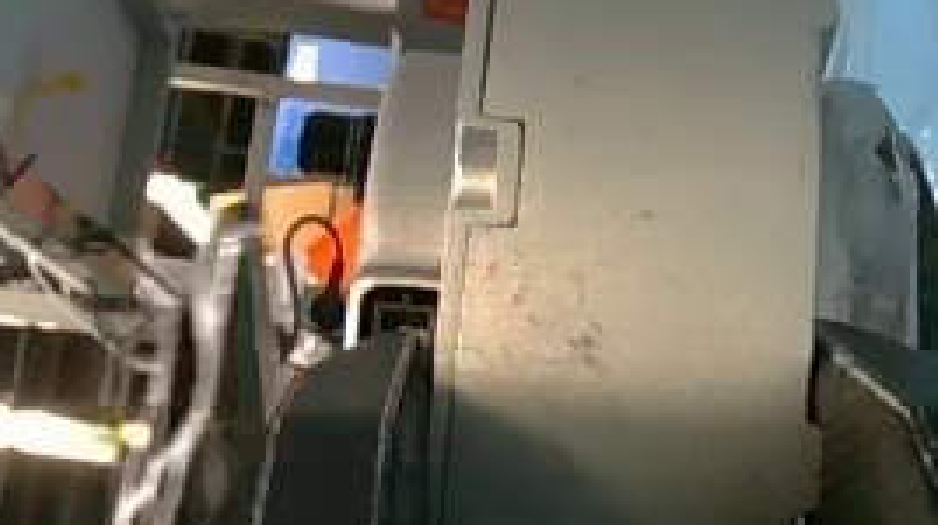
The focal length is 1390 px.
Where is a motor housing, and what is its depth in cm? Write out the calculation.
Position in the image: (621, 348)
Opposite edges: (438, 362), (805, 374)
Apparent size = √((805 - 438)² + (374 - 362)²) = 367 px
Actual size ≈ 2.4 cm
Depth = focal length · actual size / apparent size = 1390 · 2.4 / 367 = 9.1 cm
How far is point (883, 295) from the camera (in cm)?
11.2
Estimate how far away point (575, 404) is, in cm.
9.0
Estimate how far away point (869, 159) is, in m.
0.115
